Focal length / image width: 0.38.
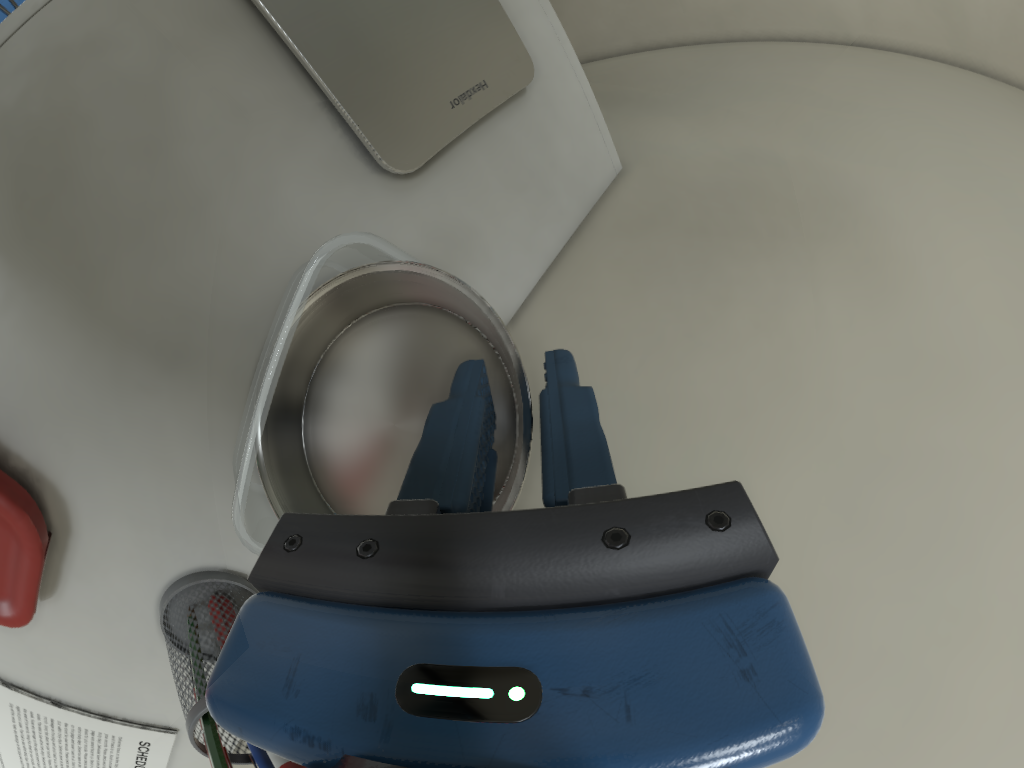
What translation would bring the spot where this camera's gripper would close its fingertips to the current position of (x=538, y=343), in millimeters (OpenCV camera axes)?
(17, -32, 142)

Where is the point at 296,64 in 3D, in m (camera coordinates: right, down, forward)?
(-0.119, -0.177, 0.140)

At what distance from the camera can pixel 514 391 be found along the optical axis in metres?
0.18

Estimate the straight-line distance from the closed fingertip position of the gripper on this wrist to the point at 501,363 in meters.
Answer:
0.03

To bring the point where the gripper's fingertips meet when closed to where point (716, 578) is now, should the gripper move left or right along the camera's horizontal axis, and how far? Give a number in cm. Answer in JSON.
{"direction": "right", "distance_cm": 2.7}

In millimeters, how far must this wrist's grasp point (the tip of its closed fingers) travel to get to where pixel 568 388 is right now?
39

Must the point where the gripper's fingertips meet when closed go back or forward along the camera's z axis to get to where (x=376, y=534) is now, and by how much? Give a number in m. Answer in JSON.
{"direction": "back", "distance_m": 0.088}

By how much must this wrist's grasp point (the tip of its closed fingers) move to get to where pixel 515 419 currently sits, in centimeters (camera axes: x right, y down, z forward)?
(-0.1, 1.5, 2.3)

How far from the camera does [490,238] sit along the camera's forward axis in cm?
28.3

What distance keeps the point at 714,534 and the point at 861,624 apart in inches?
6.33

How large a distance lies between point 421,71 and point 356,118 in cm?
5.7

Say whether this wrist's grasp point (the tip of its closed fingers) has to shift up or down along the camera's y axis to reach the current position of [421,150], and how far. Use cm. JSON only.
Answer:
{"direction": "up", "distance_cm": 14.1}

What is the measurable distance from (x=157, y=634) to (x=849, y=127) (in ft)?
2.67

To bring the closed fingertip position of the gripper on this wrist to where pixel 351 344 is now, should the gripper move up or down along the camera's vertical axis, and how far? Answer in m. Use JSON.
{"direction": "up", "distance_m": 0.022}

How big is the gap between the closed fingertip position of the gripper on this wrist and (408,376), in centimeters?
6.6

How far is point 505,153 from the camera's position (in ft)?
0.88

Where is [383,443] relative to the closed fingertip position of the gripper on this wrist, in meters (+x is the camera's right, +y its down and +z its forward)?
(-0.068, 0.030, 0.036)

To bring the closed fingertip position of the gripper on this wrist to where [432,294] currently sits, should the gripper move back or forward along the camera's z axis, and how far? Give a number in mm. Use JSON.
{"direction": "forward", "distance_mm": 28}

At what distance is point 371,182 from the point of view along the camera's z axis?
0.661 ft

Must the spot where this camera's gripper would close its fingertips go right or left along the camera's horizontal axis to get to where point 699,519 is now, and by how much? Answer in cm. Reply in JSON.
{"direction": "right", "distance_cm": 2.8}
